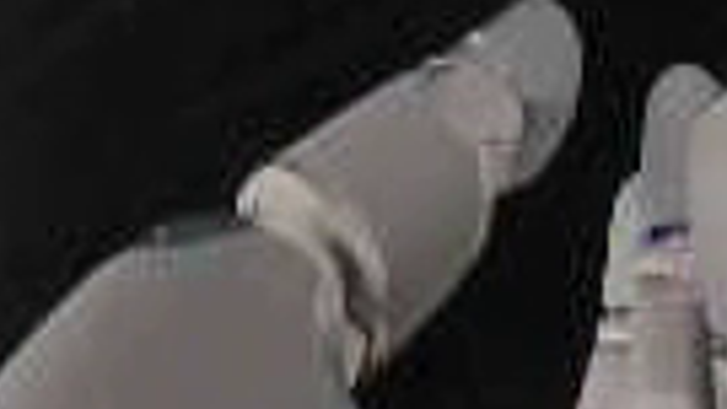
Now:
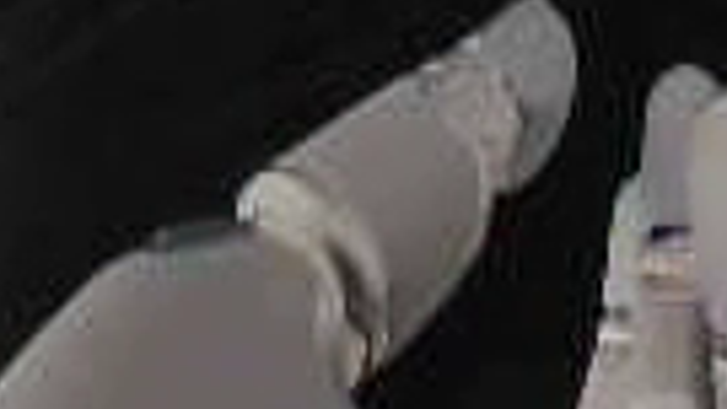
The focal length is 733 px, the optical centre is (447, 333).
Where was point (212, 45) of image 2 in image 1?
[203, 33]
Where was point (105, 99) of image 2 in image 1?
[96, 91]
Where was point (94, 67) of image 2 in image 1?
[85, 59]
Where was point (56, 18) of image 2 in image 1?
[48, 12]
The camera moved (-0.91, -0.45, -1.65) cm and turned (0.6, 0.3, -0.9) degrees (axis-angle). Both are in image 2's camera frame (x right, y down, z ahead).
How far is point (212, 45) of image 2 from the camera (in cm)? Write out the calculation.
Same point in image 1: (203, 33)
Lens distortion: too large to triangulate
Depth by eye ≈ 110.3 cm
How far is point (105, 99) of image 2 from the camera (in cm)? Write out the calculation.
Same point in image 1: (96, 91)
Lens distortion: too large to triangulate
Depth by eye ≈ 118.7 cm
